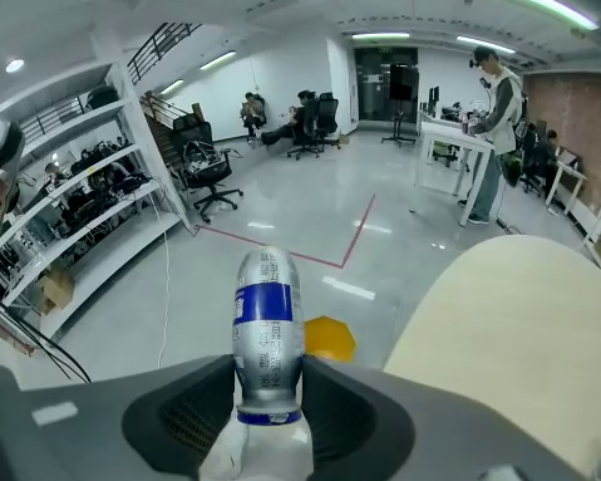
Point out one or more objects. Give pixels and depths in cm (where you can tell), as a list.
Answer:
- person (492, 128)
- bottle (267, 329)
- bin (329, 337): 75.0 cm

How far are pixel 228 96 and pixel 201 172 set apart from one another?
4.415 meters

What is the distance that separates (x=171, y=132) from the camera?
1820mm

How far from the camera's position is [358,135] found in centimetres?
534.1

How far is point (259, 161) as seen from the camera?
3.598 m

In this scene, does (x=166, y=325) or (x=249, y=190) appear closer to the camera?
(x=166, y=325)

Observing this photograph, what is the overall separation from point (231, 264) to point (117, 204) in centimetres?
122.1

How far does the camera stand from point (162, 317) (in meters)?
1.013

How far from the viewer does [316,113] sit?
316.8 cm

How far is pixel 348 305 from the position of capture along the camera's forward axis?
1.040m

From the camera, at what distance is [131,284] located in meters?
1.266

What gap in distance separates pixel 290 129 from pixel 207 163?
2.121 metres

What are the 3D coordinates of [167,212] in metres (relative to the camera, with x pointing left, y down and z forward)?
(1.536, -0.364, 1.900)

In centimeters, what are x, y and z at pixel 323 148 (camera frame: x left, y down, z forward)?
(-50.6, -194.3, 392.7)

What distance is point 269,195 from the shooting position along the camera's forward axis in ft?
7.613

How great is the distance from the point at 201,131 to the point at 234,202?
986mm

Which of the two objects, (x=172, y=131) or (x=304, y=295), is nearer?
(x=304, y=295)

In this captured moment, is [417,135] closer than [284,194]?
No
